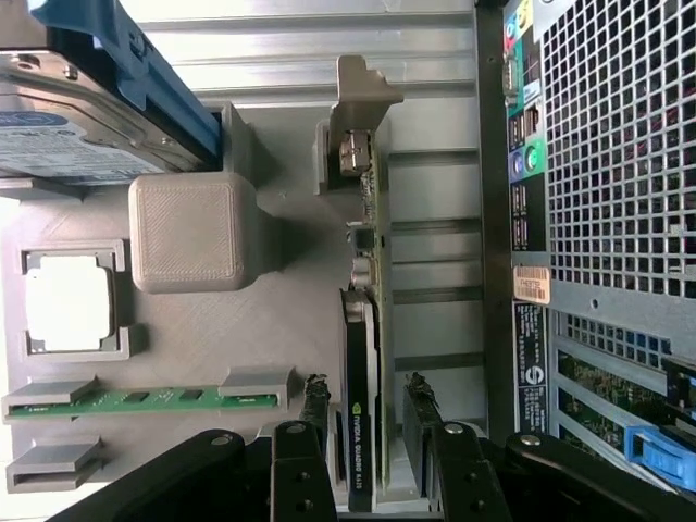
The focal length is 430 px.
point (477, 317) depth estimate (inches): 9.9
point (672, 485) depth estimate (inches): 4.9
point (134, 209) depth estimate (inches): 4.0
point (606, 317) depth estimate (inches): 6.1
point (497, 308) depth estimate (inches): 9.4
point (224, 323) depth estimate (inches): 9.5
